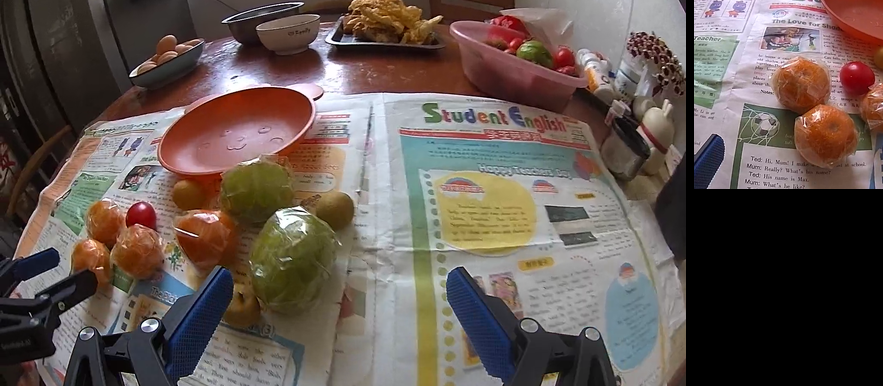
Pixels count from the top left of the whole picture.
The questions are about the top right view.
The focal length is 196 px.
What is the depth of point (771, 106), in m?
0.157
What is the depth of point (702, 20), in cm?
21.5
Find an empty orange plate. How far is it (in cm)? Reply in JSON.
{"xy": [878, 12], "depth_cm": 24.7}
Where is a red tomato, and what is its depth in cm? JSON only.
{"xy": [856, 77], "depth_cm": 15.2}
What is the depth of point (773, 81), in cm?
14.2
